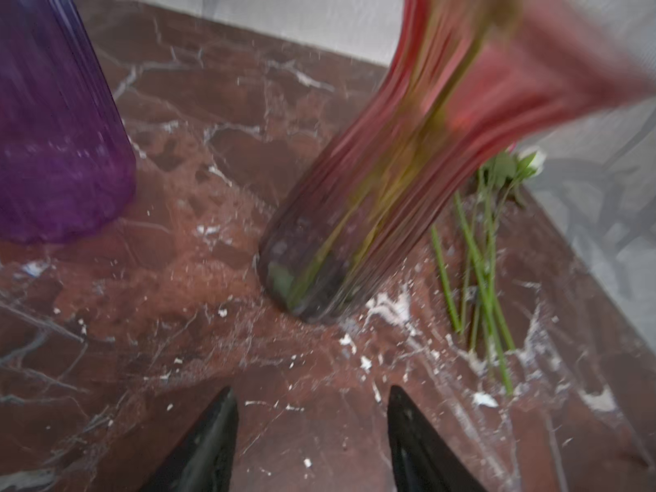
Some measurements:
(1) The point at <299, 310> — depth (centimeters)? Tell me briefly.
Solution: The point at <299, 310> has a depth from the camera of 21.0 cm.
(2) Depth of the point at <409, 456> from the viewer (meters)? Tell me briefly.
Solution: The point at <409, 456> appears at a camera distance of 0.076 m.
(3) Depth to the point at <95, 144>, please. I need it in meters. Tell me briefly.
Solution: The range from the camera to the point at <95, 144> is 0.154 m.
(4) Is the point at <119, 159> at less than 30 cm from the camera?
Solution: yes
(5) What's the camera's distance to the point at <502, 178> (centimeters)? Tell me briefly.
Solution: The range from the camera to the point at <502, 178> is 52.2 cm.
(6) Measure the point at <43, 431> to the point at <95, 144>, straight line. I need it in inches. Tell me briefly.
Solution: Straight-line distance, the point at <43, 431> to the point at <95, 144>: 6.0 in.
